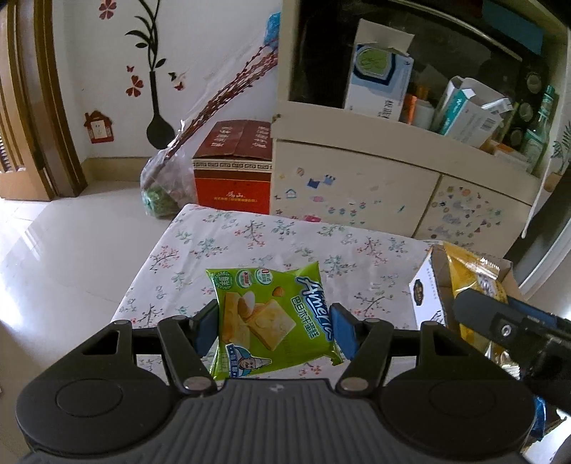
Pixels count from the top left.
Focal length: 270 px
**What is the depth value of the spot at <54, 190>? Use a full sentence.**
Relative to the camera, the spot at <54, 190> sits at a depth of 35.8 in.

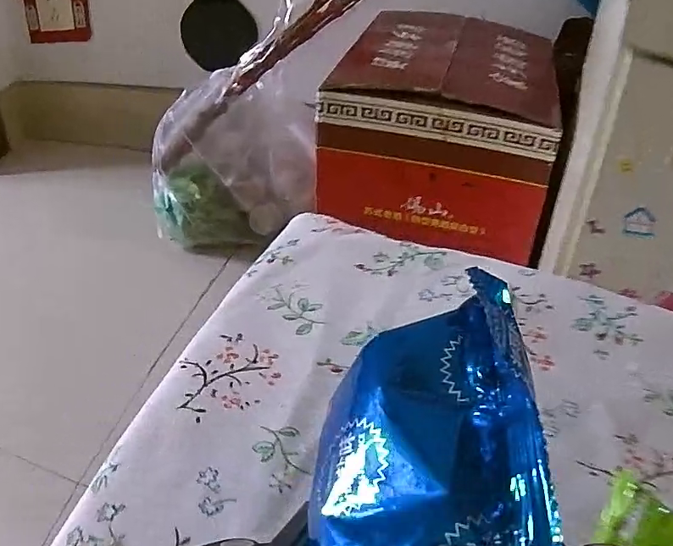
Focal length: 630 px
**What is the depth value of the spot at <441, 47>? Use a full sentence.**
Relative to the camera, the spot at <441, 47> sits at a depth of 23.0 in.

